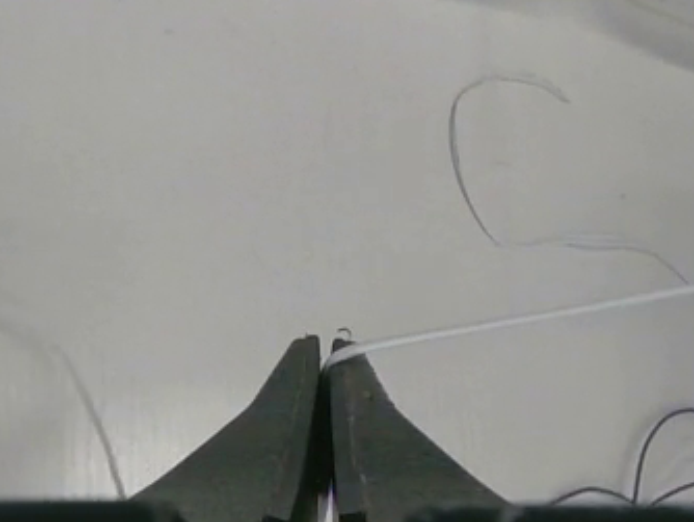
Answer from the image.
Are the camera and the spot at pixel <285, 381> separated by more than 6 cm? yes
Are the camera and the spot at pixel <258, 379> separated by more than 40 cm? no
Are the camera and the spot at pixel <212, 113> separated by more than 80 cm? no
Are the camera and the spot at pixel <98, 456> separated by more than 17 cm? yes
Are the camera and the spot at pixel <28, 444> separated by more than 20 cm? yes
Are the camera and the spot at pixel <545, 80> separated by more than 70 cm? no
